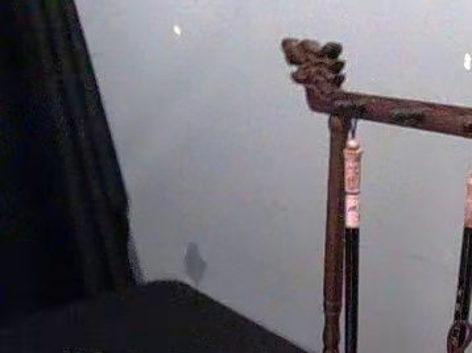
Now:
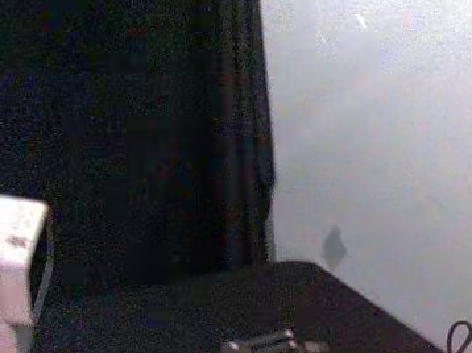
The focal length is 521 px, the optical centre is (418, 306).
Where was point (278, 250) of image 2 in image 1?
[144, 272]
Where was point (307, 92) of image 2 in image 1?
[142, 107]
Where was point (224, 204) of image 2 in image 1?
[74, 230]
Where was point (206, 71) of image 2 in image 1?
[27, 91]
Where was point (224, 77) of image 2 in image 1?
[50, 96]
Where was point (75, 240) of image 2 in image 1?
out of view
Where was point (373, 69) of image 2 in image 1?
[198, 79]
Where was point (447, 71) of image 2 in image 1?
[263, 77]
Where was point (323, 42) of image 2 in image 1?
[147, 55]
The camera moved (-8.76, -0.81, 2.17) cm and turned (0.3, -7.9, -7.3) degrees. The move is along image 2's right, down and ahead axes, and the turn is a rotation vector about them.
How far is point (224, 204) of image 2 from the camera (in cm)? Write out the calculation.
Same point in image 1: (74, 230)
Lens distortion: too large to triangulate
Depth by eye ~ 87.7 cm
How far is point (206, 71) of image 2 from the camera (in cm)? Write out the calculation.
Same point in image 1: (27, 91)
Lens distortion: too large to triangulate
Depth by eye ~ 79.0 cm
